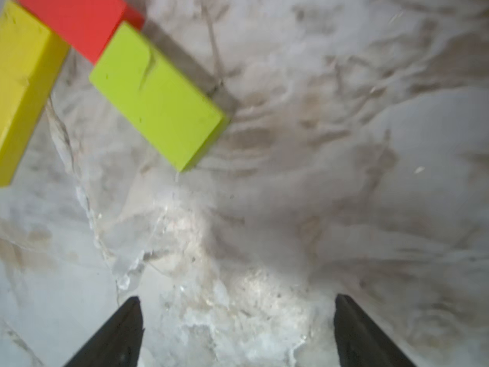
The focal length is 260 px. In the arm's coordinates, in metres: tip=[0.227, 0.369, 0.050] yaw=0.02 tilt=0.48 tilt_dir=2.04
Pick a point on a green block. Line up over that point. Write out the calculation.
Green block: at (157, 96)
Where the gripper would land: (255, 272)
Gap right in the picture ~ -0.040 m
Gap up in the picture ~ 0.077 m
Picture right, in the arm's axes = (cos(yaw), sin(yaw)) = (cos(0.02), sin(0.02)) = (1.000, 0.020)
Picture up, in the arm's axes = (-sin(yaw), cos(yaw)) = (-0.020, 1.000)
Move = gap right * picture right + gap up * picture up = -0.040 * (1.000, 0.020) + 0.077 * (-0.020, 1.000) = (-0.042, 0.076) m
New position = tip + move = (0.227, 0.369) + (-0.042, 0.076) = (0.185, 0.445) m
Length of the move = sqrt((-0.042)**2 + 0.076**2) = 0.087 m
Lined up before the move (within 0.02 m)? 0.087 >= 0.02, so no
